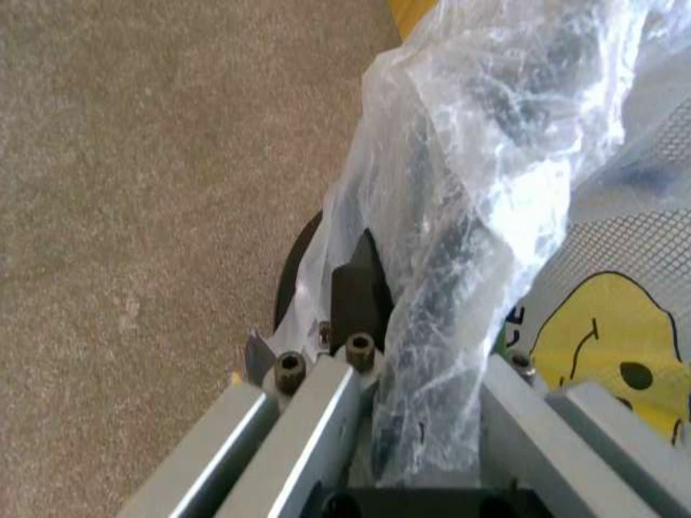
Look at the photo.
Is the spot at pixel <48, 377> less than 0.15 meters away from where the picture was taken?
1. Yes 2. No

2

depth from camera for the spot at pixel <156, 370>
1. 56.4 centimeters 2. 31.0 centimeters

2

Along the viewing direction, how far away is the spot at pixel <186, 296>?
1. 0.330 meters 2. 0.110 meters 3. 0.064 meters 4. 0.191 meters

1

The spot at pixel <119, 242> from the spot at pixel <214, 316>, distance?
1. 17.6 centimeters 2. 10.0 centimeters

2

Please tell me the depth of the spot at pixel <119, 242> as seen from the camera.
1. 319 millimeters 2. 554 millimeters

1

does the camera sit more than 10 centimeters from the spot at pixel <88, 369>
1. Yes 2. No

1

